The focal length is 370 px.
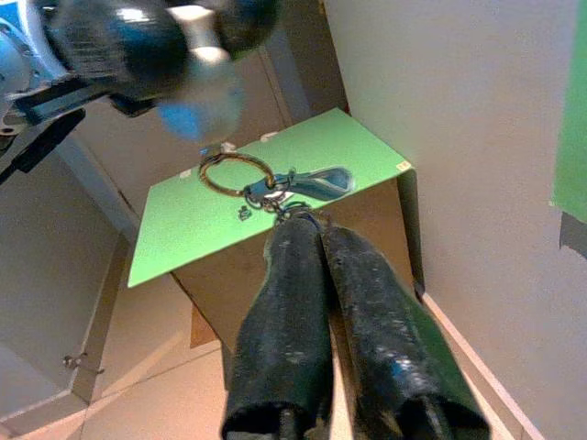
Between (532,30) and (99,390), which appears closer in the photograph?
(532,30)

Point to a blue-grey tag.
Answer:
[315, 182]

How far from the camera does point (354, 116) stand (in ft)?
3.19

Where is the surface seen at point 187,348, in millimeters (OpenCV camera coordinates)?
(-337, 428, 1184)

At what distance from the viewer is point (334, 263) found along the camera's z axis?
7.4 centimetres

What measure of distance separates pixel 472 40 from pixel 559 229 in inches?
9.07

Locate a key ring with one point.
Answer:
(228,173)

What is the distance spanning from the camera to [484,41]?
400 millimetres

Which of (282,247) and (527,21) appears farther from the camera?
(527,21)

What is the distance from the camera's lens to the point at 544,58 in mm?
328

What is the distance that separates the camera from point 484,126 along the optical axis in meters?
0.46

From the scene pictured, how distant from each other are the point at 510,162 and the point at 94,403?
1.28m

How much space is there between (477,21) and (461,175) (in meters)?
0.24

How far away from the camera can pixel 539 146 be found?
1.224 feet

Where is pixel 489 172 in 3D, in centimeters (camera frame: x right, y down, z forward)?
(26.2, -5.7, 49.2)

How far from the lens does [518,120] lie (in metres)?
0.39

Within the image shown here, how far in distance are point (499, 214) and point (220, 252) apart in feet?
1.64

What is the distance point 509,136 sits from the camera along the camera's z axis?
0.42m

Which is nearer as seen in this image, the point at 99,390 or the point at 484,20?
the point at 484,20
